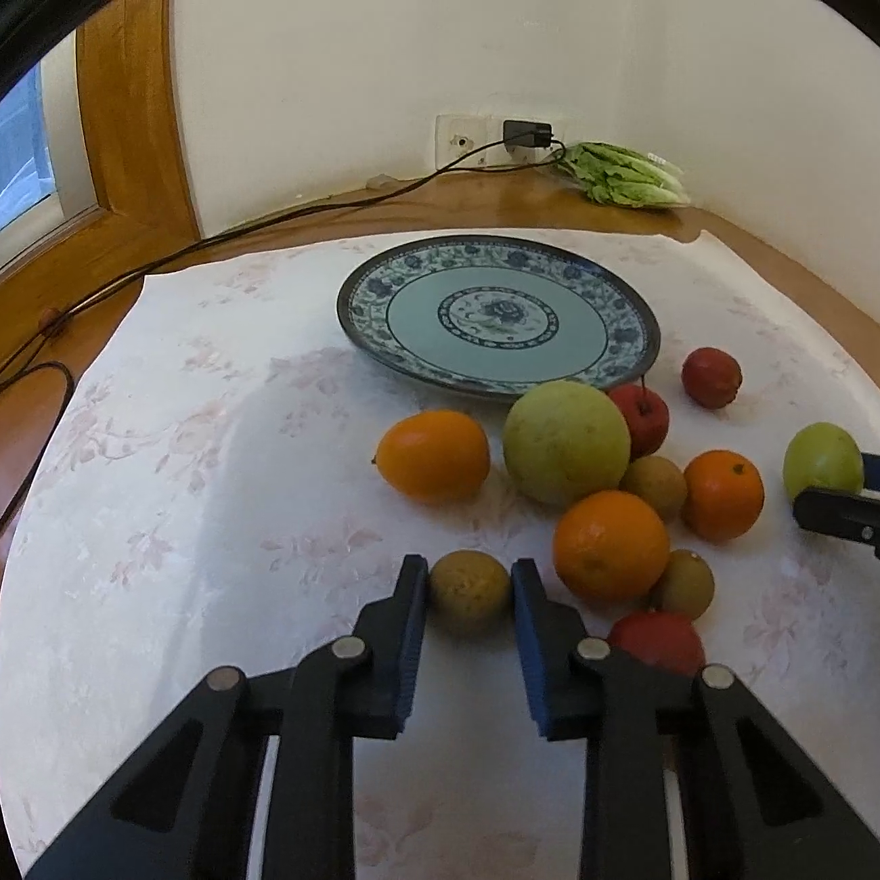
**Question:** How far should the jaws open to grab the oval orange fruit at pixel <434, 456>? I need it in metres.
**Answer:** 0.037 m

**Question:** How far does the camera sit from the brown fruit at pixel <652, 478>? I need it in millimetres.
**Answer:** 135 mm

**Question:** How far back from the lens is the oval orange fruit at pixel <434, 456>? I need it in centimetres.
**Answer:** 12.9 cm

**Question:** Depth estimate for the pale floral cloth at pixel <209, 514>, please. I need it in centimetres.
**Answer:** 13.7 cm

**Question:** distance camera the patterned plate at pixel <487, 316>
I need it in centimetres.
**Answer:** 22.0 cm

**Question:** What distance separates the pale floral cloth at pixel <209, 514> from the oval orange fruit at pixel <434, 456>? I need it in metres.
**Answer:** 0.091 m

